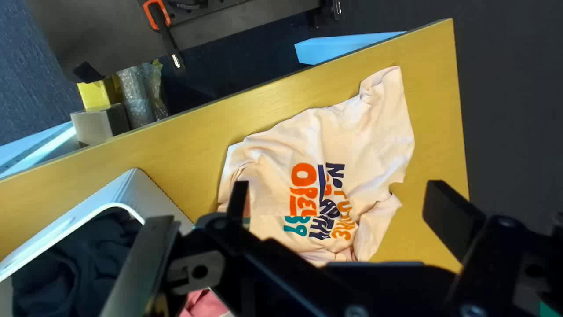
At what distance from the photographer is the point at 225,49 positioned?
3.967 feet

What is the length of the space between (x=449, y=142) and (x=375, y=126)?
0.616ft

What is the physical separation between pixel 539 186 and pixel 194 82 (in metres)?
1.68

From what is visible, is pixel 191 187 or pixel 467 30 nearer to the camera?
pixel 191 187

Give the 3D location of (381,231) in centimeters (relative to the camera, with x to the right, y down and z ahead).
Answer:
(21.0, 15.3, 68.1)

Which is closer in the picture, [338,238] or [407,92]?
[407,92]

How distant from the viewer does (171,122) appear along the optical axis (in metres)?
0.53

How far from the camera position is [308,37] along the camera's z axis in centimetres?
125.3

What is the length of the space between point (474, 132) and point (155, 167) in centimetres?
136.1

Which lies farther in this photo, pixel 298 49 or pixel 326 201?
pixel 298 49

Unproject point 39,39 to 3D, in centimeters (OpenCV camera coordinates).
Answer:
(-83.3, -41.0, 111.0)

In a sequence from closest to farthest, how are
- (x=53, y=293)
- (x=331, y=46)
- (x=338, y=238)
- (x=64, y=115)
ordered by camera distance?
(x=53, y=293)
(x=338, y=238)
(x=331, y=46)
(x=64, y=115)

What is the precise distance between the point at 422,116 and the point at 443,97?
0.05 metres

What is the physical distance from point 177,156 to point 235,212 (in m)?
0.45

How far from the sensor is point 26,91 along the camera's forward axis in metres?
1.15

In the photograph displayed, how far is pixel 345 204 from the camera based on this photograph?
643 millimetres

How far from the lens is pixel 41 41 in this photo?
3.652 ft

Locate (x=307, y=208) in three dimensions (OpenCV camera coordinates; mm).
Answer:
(49, 96, 620)

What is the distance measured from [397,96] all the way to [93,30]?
1.638 feet

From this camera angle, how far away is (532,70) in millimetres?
1369

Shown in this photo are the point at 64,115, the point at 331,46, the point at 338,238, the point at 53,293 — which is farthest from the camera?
the point at 64,115

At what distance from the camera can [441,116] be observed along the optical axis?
2.088 ft

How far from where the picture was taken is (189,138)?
0.54 m
